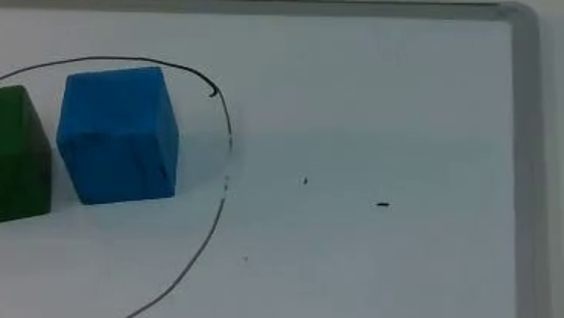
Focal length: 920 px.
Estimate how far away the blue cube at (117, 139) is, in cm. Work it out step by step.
Actual span ≈ 6.8 cm
Opposite edges: (111, 70), (123, 200)
Span in the image = √((123 - 111)² + (200 - 70)²) = 131 px
Distance = focal length × actual span / span in the image = 920 × 6.8 / 131 = 47.8 cm
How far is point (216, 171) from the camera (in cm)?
50.1
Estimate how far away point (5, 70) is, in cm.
56.6
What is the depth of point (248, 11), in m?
0.593
